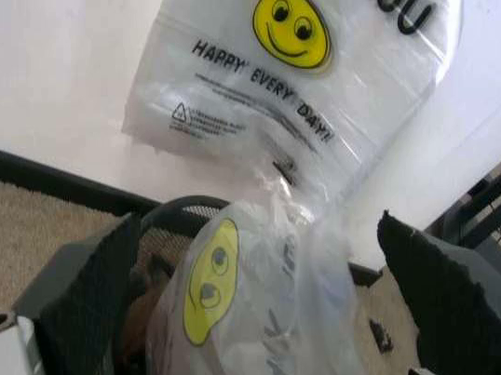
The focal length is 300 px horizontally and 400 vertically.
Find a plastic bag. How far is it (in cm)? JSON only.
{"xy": [293, 88], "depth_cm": 40.8}
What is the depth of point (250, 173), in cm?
48.7
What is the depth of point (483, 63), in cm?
45.6
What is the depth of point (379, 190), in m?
0.612
